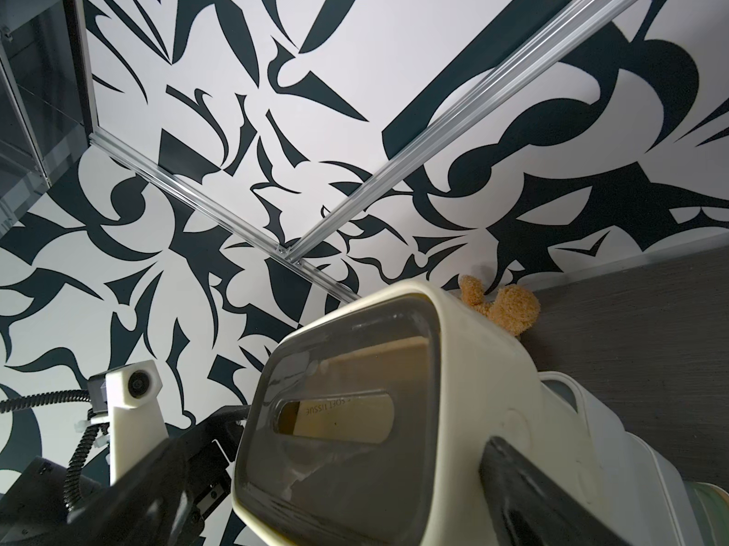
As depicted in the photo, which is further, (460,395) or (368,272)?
(368,272)

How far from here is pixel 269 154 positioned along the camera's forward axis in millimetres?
613

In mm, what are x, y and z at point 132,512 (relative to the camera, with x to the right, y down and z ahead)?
(-53, 51, 65)

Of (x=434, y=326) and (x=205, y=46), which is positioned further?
(x=205, y=46)

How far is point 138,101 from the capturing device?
575 mm

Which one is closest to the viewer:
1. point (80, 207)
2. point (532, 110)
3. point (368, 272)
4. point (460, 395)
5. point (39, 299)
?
point (460, 395)

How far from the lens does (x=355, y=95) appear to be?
0.479m

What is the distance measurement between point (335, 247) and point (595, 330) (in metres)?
0.564

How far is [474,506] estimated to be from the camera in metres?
0.093

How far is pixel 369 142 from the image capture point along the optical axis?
0.541 m

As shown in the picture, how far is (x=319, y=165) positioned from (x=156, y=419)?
0.485 meters

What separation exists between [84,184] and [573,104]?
917mm

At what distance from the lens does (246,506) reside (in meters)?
0.157

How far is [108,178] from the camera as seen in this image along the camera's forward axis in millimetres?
669

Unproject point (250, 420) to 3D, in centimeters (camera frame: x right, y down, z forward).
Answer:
(-7.9, 9.5, 20.5)

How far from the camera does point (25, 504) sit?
0.207 metres

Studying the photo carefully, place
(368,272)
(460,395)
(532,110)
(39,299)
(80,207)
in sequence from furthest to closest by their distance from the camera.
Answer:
(368,272) → (80,207) → (39,299) → (532,110) → (460,395)

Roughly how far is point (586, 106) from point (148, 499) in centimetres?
55.7

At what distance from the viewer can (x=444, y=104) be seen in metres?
0.463

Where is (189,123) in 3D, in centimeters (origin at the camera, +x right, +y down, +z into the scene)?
(-35.3, -28.0, 59.3)

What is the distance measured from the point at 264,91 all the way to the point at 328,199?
23.4cm

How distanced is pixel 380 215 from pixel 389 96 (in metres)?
0.254
